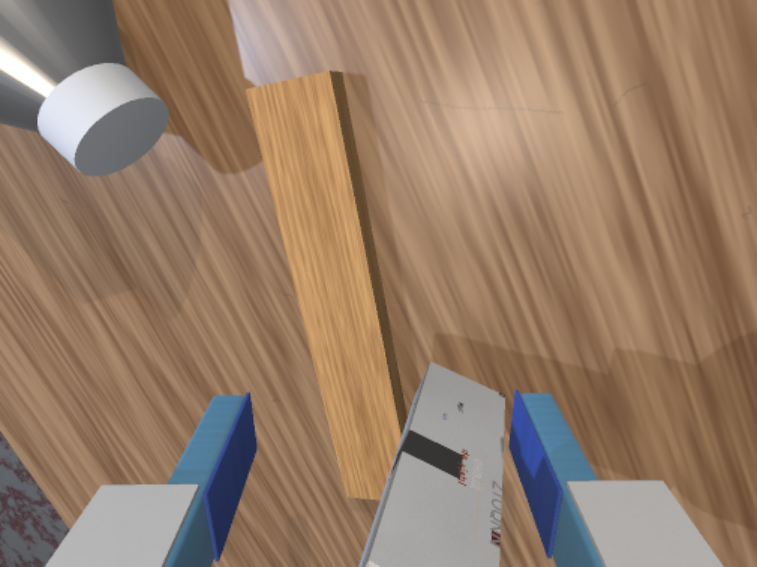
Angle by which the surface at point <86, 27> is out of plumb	4 deg
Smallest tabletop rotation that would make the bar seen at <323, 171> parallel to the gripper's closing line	80 deg
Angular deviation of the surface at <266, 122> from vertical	90 deg
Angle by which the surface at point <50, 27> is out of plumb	27 deg
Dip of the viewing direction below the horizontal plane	61 deg
